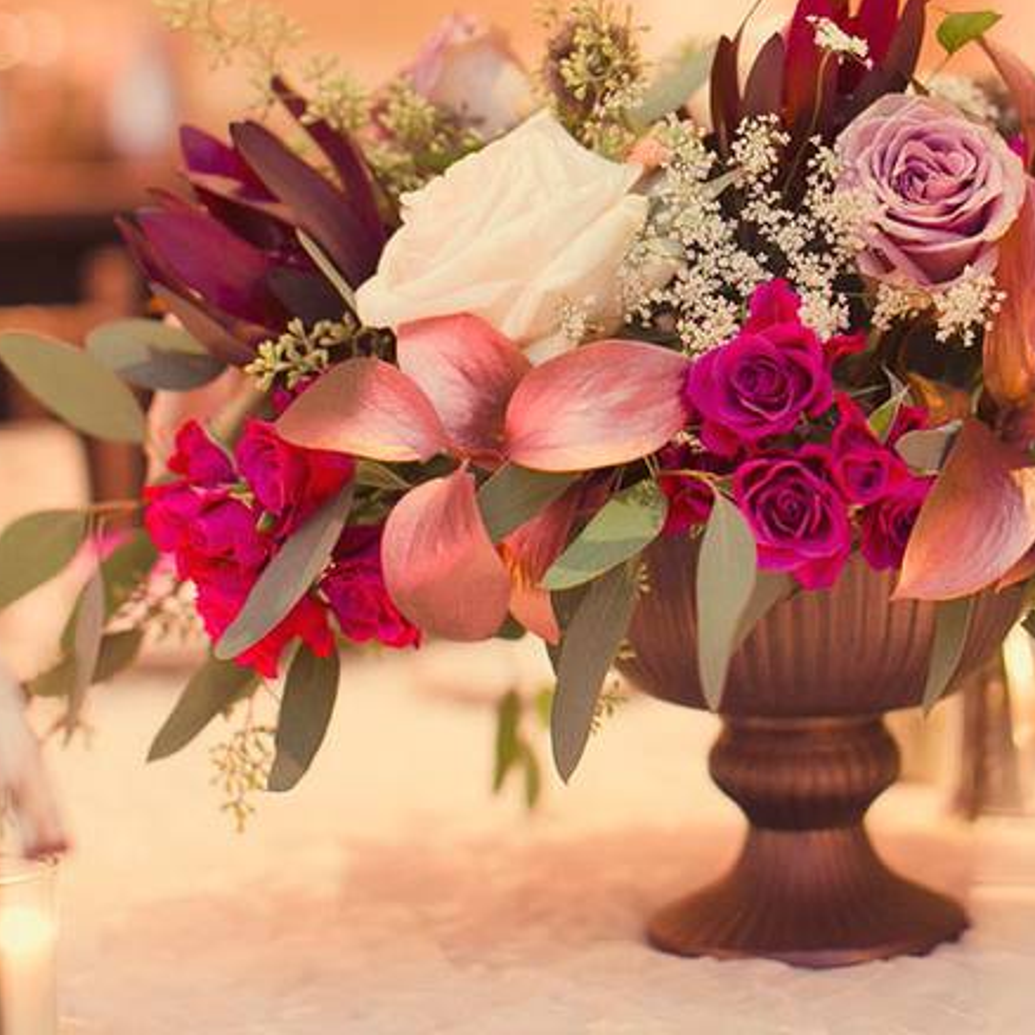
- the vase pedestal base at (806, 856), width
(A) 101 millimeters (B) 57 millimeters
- A
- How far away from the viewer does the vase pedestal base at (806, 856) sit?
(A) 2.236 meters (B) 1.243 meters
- B
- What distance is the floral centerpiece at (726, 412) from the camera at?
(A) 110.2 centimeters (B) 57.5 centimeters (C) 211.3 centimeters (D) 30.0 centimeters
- A
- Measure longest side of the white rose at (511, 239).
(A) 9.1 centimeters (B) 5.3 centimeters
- A
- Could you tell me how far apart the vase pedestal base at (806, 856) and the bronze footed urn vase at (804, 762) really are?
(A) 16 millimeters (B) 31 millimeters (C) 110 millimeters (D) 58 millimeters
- B
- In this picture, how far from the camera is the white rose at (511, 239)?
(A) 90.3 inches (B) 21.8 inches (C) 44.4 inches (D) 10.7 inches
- C
